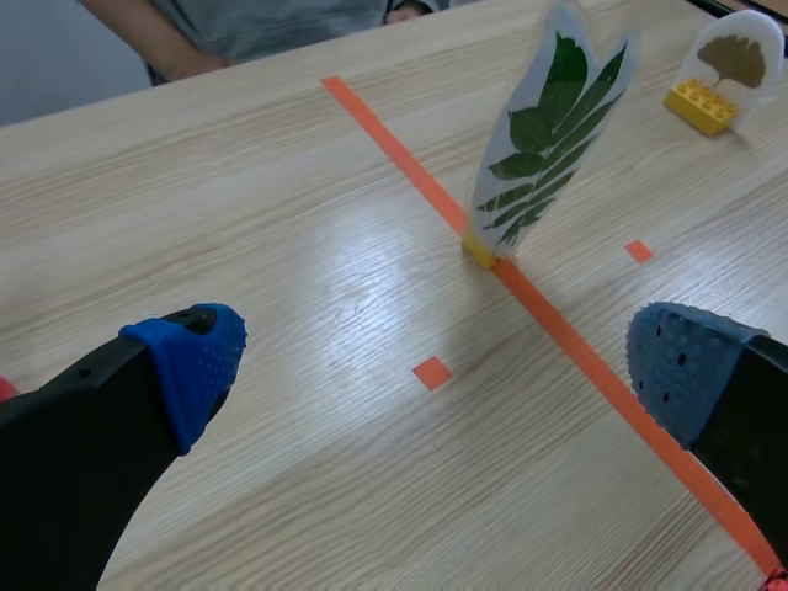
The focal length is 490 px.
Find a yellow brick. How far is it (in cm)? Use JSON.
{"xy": [701, 105], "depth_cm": 48.0}
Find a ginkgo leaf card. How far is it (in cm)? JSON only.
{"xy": [741, 46], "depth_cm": 44.7}
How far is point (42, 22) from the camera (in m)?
0.740
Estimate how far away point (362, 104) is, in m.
0.465
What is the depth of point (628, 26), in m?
0.581
